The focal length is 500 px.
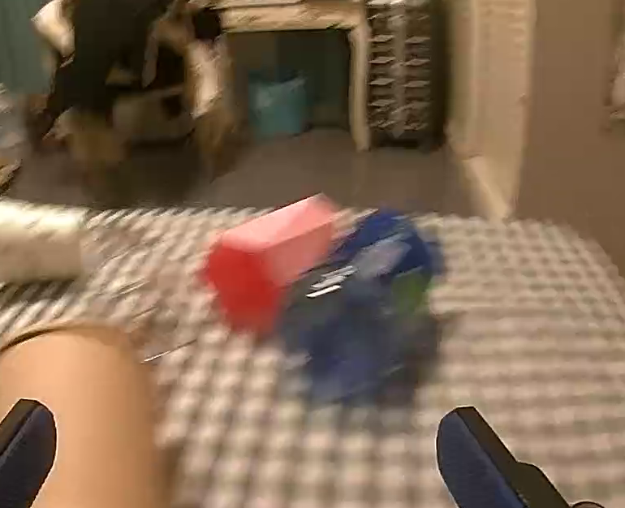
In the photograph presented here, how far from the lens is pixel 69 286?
35.4 centimetres

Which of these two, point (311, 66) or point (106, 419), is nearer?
point (106, 419)

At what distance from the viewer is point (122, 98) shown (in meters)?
1.604

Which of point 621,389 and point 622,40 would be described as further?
point 622,40

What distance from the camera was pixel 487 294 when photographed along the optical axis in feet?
1.089

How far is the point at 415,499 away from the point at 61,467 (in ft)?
0.476

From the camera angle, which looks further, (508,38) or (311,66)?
(311,66)

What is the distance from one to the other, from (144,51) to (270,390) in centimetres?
138.5

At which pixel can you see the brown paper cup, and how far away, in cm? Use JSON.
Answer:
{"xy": [87, 454], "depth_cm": 14.1}

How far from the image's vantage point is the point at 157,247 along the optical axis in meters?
0.404

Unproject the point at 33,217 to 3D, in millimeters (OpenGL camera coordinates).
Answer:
(-210, 29, -337)

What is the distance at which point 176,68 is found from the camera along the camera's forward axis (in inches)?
65.34

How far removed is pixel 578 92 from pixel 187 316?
3.300ft

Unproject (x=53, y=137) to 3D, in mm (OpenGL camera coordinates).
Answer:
(-1401, 656, -2437)

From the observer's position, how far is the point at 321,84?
242.1 centimetres

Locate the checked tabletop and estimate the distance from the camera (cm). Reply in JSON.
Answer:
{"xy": [411, 454], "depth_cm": 21.9}

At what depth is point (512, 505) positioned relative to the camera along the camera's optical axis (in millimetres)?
75

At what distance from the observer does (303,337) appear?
9.81 inches

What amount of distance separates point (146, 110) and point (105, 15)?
2.940 ft
